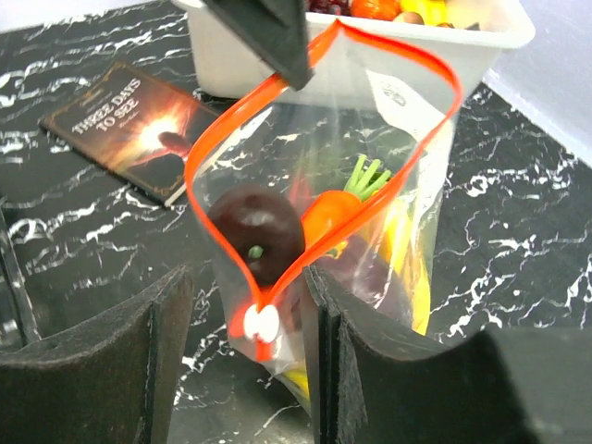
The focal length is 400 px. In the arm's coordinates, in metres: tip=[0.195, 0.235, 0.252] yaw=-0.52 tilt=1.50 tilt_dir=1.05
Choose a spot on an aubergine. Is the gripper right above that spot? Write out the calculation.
Aubergine: pixel (252, 213)
Going straight down, the gripper lands at: (233, 407)
Error right in the image ≈ 0.005 m
Error up in the image ≈ 0.071 m
Image right, in the arm's axes = (cos(yaw), sin(yaw)) = (cos(-0.52), sin(-0.52)) = (0.868, -0.497)
Image up, in the arm's axes = (-sin(yaw), cos(yaw)) = (0.497, 0.868)
Move = error right × image right + error up × image up = 0.005 × (0.868, -0.497) + 0.071 × (0.497, 0.868) = (0.040, 0.059) m
Target = tip + move = (0.195, 0.235) + (0.040, 0.059) = (0.235, 0.294) m
Distance to move = √(0.040² + 0.059²) = 0.071 m
Lined up (within 0.02 m)? 0.071 ≥ 0.02, so no
